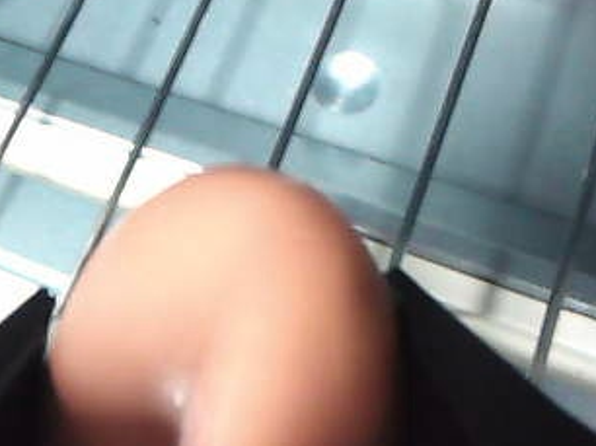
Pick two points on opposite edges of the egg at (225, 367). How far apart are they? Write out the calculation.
Real size ≈ 3.6 cm
Edge pixels: (49, 367), (392, 367)
Size in the image = 392 − 49 = 343 px
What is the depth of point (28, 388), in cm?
9.7
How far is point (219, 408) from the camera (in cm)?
8.1
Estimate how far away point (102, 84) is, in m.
0.22
